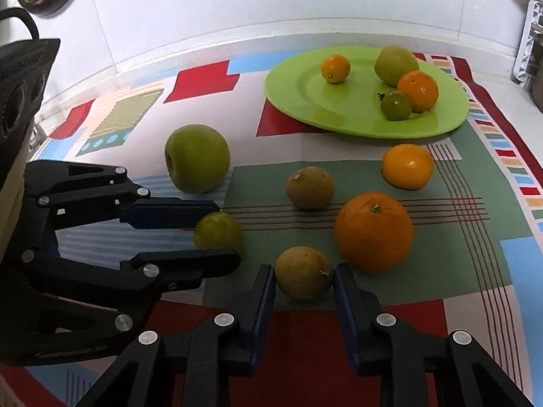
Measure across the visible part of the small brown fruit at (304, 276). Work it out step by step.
Real span ≈ 2.6 cm
Edge pixels: (299, 246), (308, 300)
Span in pixels = √((308 - 299)² + (300 - 246)²) = 55 px
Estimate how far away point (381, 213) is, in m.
0.12
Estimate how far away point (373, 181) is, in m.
0.18
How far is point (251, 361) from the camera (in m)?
0.07
